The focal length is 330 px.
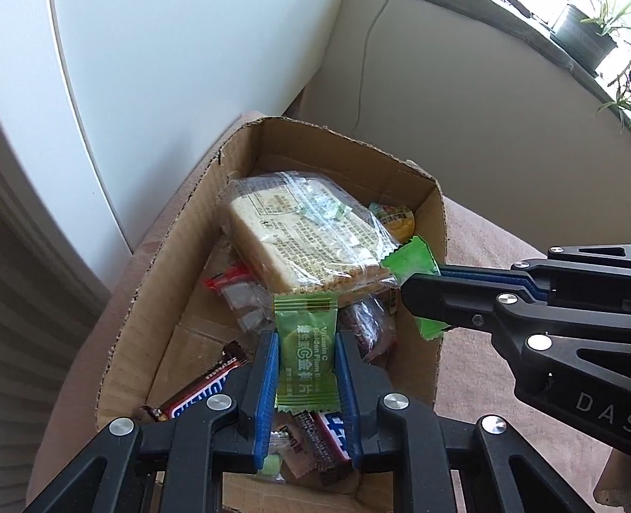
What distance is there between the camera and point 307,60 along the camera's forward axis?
0.51 metres

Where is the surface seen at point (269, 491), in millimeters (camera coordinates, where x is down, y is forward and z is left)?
(131, 147, 25)

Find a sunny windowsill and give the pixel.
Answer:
[498,6]

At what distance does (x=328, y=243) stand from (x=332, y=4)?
0.52 m

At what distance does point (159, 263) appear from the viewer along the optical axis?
0.540 ft

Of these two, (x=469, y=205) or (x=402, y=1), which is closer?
(x=402, y=1)

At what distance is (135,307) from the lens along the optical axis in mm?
148

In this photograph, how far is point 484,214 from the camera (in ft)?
2.69

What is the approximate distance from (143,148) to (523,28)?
0.67 metres

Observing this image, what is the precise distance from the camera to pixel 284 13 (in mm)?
302

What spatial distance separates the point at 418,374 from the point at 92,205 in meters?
0.21

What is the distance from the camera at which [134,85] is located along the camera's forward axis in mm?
146

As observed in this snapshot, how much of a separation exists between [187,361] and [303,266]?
99 millimetres

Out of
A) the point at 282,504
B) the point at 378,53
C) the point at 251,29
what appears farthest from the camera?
the point at 378,53

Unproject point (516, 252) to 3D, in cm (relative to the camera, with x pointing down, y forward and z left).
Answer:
(-0.5, 32.3, -22.9)

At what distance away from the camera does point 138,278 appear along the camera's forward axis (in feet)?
0.70

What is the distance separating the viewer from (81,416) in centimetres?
15.1

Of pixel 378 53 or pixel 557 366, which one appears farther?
pixel 378 53
